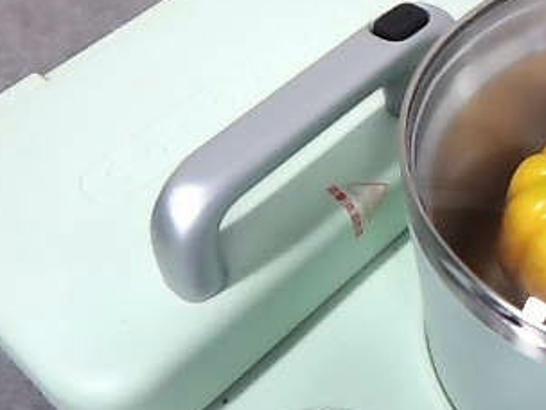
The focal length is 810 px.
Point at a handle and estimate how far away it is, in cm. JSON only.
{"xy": [374, 60], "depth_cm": 28.3}
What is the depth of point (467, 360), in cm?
23.6
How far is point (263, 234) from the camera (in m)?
0.29
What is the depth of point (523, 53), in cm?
27.0
